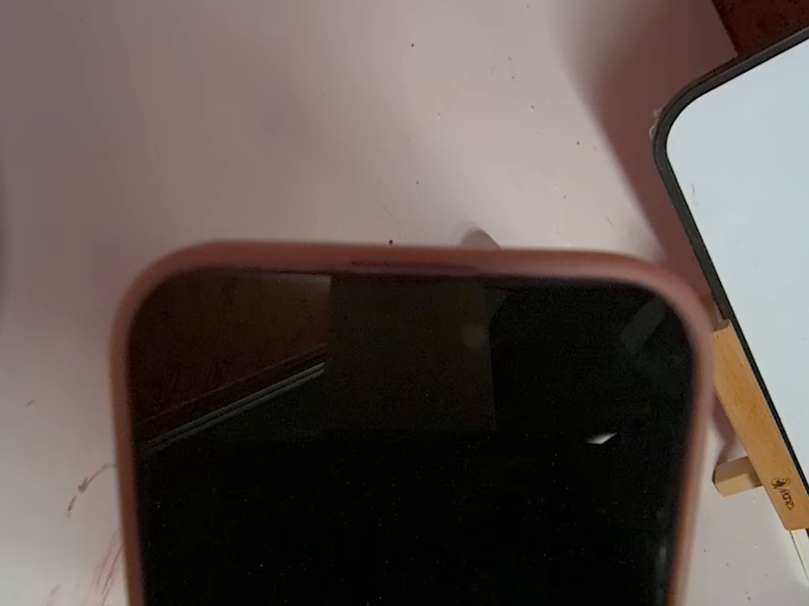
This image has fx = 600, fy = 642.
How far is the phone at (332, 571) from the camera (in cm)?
8.0
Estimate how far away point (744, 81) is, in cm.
23.8
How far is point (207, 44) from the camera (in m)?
0.19
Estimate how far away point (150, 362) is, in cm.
7.4
